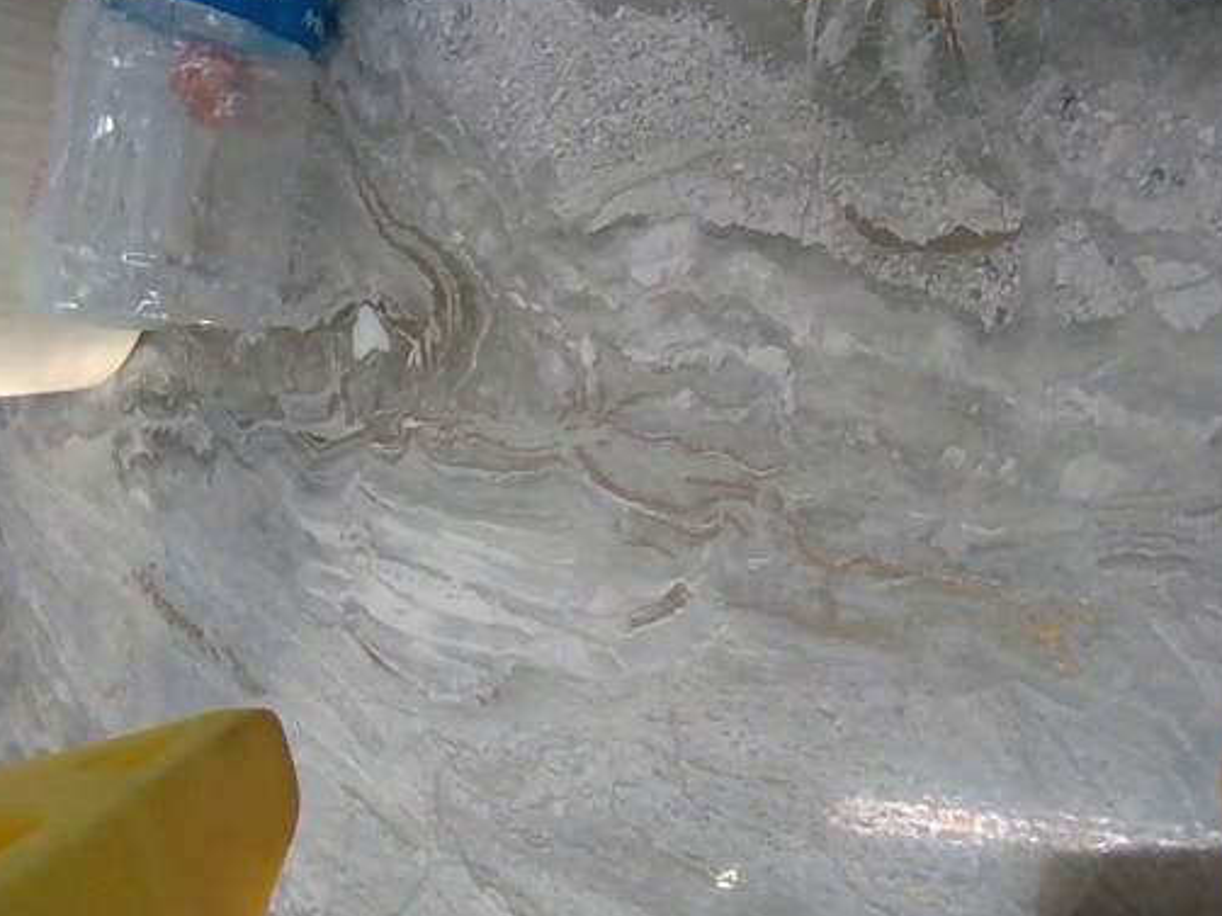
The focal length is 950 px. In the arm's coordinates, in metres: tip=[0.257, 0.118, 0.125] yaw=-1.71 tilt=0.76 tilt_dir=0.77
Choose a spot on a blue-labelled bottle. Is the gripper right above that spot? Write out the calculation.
Blue-labelled bottle: pixel (161, 219)
Where the gripper would land: (1105, 568)
Error right in the picture ≈ -0.300 m
Error up in the picture ≈ 0.098 m
Picture right, in the arm's axes = (cos(yaw), sin(yaw)) = (cos(-1.71), sin(-1.71)) = (-0.139, -0.990)
Picture up, in the arm's axes = (-sin(yaw), cos(yaw)) = (0.990, -0.139)
Move = error right × picture right + error up × picture up = -0.300 × (-0.139, -0.990) + 0.098 × (0.990, -0.139) = (0.139, 0.283) m
New position = tip + move = (0.257, 0.118) + (0.139, 0.283) = (0.396, 0.401) m
Length of the move = √(0.139² + 0.283²) = 0.315 m
Lined up (within 0.02 m)? 0.315 ≥ 0.02, so no
